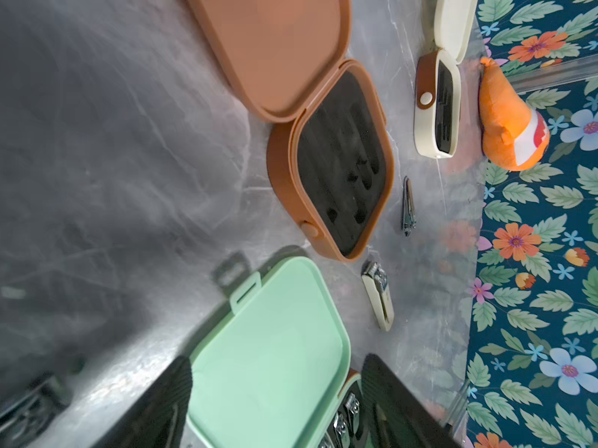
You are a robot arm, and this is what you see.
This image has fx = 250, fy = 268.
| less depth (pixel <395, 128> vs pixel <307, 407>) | pixel <307, 407> |
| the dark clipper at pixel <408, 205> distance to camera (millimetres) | 293 |
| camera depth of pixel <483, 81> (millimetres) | 513 |
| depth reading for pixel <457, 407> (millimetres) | 605 |
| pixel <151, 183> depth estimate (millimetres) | 100 |
